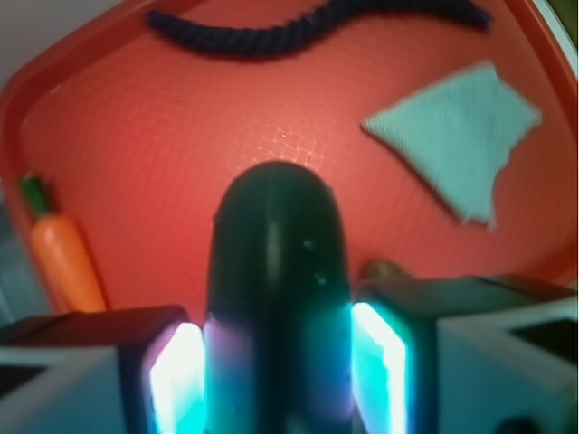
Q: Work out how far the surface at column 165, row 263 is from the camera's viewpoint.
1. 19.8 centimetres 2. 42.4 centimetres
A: 1. 19.8 centimetres
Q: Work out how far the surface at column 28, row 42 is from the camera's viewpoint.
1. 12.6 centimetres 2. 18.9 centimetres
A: 2. 18.9 centimetres
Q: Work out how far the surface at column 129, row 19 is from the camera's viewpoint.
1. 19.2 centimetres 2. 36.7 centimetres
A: 1. 19.2 centimetres
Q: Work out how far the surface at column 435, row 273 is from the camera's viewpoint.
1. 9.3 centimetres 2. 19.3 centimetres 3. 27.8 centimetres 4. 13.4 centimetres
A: 2. 19.3 centimetres
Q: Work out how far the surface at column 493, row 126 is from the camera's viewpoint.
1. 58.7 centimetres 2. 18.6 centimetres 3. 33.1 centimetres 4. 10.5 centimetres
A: 2. 18.6 centimetres
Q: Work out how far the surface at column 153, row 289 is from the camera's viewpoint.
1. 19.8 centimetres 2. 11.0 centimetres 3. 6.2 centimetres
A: 1. 19.8 centimetres
